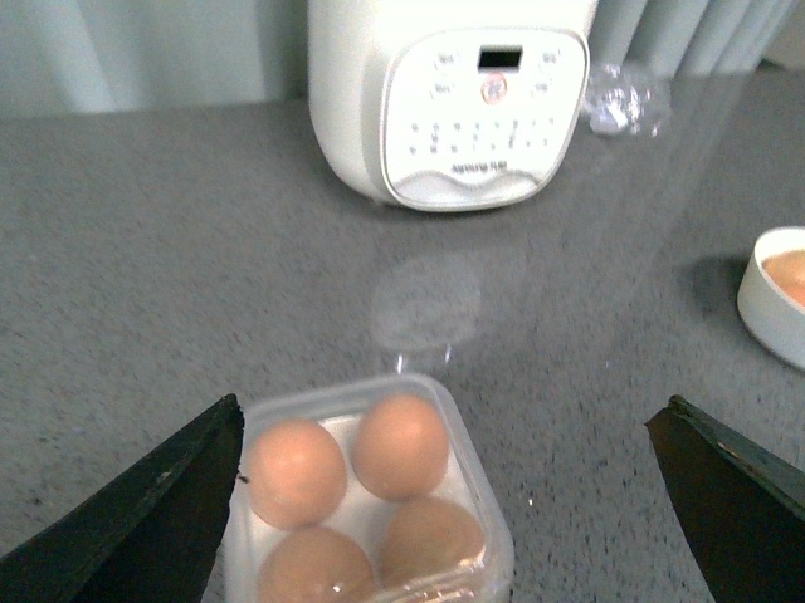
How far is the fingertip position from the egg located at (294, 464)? Looks like 10.6 centimetres.
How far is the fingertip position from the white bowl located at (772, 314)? Looks like 32.1 centimetres.
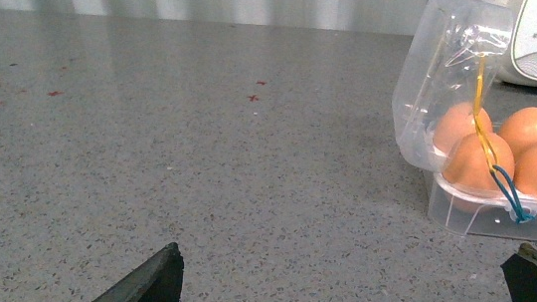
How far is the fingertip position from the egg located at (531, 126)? Looks like 23.4 centimetres.
